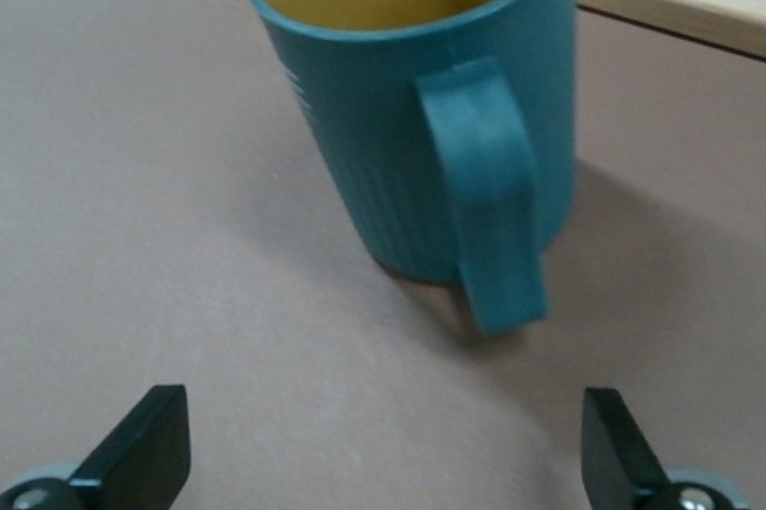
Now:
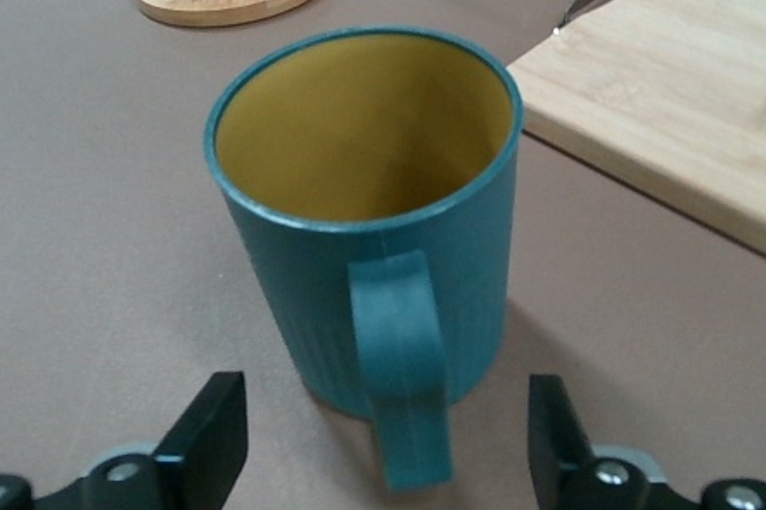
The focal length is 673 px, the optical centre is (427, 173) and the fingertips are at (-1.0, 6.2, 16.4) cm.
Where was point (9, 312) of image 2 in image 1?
[71, 238]
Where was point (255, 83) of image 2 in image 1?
out of view
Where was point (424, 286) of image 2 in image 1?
[501, 85]
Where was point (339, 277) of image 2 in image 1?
[408, 97]
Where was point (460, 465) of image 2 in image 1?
[552, 306]
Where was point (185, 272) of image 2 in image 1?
[240, 178]
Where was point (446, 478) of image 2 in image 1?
[541, 315]
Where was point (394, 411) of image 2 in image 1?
[484, 230]
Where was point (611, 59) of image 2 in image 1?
out of view
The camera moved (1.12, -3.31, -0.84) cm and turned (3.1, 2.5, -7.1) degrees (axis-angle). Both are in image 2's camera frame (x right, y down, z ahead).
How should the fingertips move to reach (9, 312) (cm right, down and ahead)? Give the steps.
In image 1: (71, 238)
Lens distortion: small
Without the rotation = (71, 238) rotated by (-3.1, -2.5, 7.1) degrees = (23, 229)
Disparity in y = 229 - 312 = -83 px
Pixels from centre = 229 - 173 = 56 px
Depth = (focal length * move down - pixels from centre * move ahead) / disparity = (673 * (-3.31) - 56 * (-0.84)) / (-83) = (-2227.63 - (-47.04)) / (-83) = -2180.59 / (-83) = 26.3 cm
Right of the camera ≈ -16.5 cm
Down from the camera ≈ 5.5 cm
From the fingertips = (right, down, depth) - fingertips = (-16.5, 5.5, 26.3) - (-1.0, 6.2, 16.4) = (-15.5, -0.7, 9.9) cm
Would the fingertips close on that exact spot? no
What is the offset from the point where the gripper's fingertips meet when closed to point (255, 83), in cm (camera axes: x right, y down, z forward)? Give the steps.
In image 1: out of view, so can't triangulate
Depth ≈ 19.1 cm
Right of the camera = (x - centre x) * depth / focal length = (255 - 427) * 19.1 / 673 = -4.9 cm
Down from the camera = (y - centre y) * depth / focal length = (83 - 173) * 19.1 / 673 = -2.6 cm
From the fingertips = (right, down, depth) - fingertips = (-4.9, -2.6, 19.1) - (-1.0, 6.2, 16.4) = (-3.9, -8.8, 2.7) cm
Would the fingertips close on that exact spot? no
